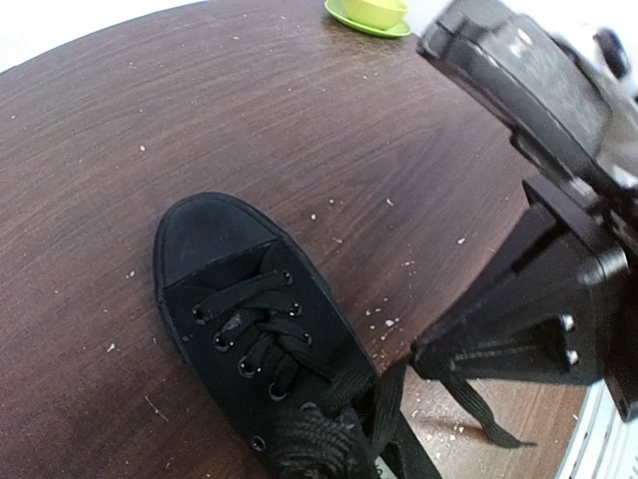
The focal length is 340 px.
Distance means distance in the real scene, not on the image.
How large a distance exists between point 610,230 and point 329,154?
8.99 inches

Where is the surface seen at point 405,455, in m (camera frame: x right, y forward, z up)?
(0.036, 0.134, -0.096)

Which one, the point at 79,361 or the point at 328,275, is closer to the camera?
the point at 79,361

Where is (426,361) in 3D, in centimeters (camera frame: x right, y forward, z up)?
(3.9, 12.3, -4.4)

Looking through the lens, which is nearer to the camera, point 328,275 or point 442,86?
point 328,275

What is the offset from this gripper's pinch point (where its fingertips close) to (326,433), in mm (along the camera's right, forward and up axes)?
(-2, 21, -17)

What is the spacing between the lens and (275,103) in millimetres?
301

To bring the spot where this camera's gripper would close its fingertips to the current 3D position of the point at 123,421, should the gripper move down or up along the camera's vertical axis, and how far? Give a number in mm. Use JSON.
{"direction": "down", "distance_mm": 39}

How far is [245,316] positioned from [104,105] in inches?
10.48

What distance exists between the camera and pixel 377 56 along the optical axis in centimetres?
41.4

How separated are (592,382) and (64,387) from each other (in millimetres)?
258

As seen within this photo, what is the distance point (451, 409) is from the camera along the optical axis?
7.44 inches

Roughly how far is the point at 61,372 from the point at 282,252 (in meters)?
0.150

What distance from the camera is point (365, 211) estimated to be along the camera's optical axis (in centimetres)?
25.5

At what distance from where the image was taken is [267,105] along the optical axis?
0.296m

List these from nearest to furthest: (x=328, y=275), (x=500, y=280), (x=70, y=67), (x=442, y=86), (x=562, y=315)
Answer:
(x=562, y=315)
(x=500, y=280)
(x=328, y=275)
(x=70, y=67)
(x=442, y=86)

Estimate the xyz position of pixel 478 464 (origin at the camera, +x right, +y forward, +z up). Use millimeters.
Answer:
(97, 172, -138)

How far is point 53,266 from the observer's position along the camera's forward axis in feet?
0.557

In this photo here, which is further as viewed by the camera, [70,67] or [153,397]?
[70,67]

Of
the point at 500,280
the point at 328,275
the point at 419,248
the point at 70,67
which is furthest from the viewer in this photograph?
the point at 70,67

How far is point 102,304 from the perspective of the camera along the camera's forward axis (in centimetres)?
16.9

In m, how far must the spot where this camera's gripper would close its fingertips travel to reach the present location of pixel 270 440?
0.045

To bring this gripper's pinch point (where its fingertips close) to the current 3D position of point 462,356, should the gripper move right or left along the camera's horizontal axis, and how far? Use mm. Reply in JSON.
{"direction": "right", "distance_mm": 50}

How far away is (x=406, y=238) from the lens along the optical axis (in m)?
0.251

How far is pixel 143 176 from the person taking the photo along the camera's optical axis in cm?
22.3

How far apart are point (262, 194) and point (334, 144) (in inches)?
3.51

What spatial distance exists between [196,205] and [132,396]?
0.364 ft
